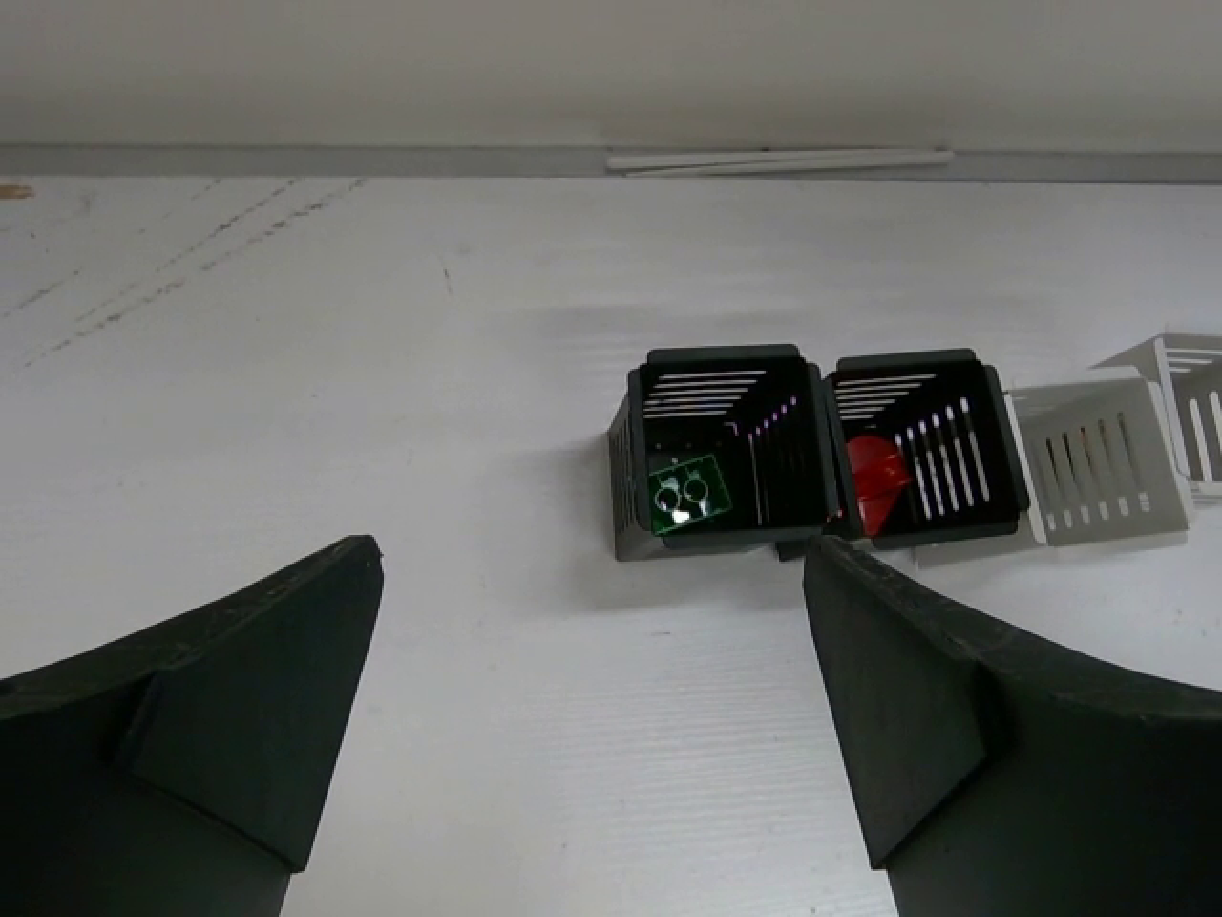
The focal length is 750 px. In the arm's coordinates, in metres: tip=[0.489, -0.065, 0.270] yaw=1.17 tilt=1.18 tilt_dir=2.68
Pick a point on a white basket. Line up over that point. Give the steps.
White basket: pixel (1104, 482)
Spot straight below the gripper: (534, 633)
Offset right in the picture ≈ 0.287 m
Offset up in the picture ≈ 0.072 m
Picture right, in the arm's axes = (cos(yaw), sin(yaw)) = (cos(1.17), sin(1.17)) = (0.390, 0.921)
Picture up, in the arm's axes = (-sin(yaw), cos(yaw)) = (-0.921, 0.390)
Move = offset right × picture right + offset up × picture up = 0.287 × (0.390, 0.921) + 0.072 × (-0.921, 0.390) = (0.046, 0.292) m
Goal = tip + move = (0.489, -0.065) + (0.046, 0.292) = (0.535, 0.227) m
Distance to move = √(0.046² + 0.292²) = 0.296 m
Lined up to begin with (within 0.02 m)? 0.296 ≥ 0.02, so no
